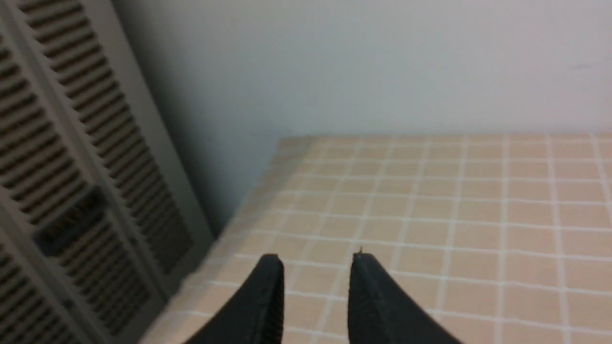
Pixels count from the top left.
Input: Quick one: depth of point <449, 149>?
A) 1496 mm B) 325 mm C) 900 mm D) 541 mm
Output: D
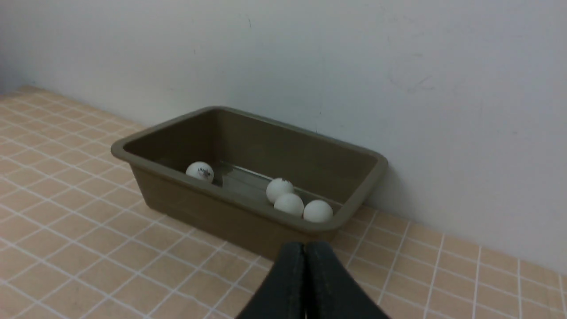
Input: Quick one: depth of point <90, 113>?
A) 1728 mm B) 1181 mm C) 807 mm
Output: C
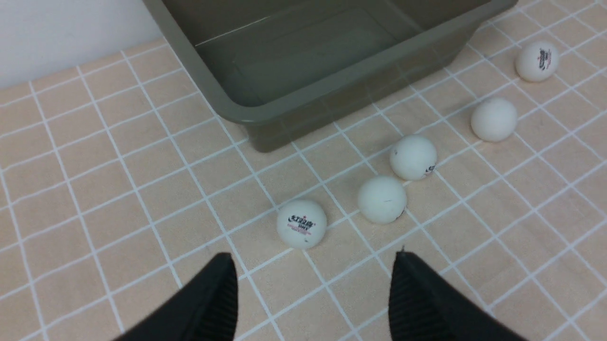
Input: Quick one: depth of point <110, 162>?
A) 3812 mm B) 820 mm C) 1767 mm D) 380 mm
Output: D
